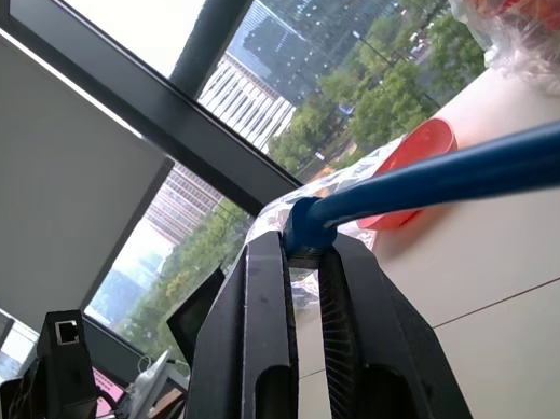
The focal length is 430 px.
<question>Estimate, in the real 3D scene, the distance from the point at (x=410, y=228) to the point at (x=557, y=45).
A: 0.50m
B: 0.24m</question>
<answer>B</answer>
<question>Need depth of the point at (x=282, y=281) from the camera.
A: 0.11m
B: 0.05m
C: 0.15m
D: 0.08m</question>
<answer>D</answer>
<question>am i right that the point at (x=391, y=321) is further from camera than the point at (x=410, y=228)
A: Yes
B: No</question>
<answer>B</answer>
<question>Work out whether the point at (x=347, y=194) or the point at (x=557, y=45) is the more distant one.
A: the point at (x=557, y=45)
B: the point at (x=347, y=194)</question>
<answer>A</answer>
<question>distance from camera to the point at (x=411, y=151)?
A: 0.20m
B: 0.36m
C: 0.63m</question>
<answer>C</answer>
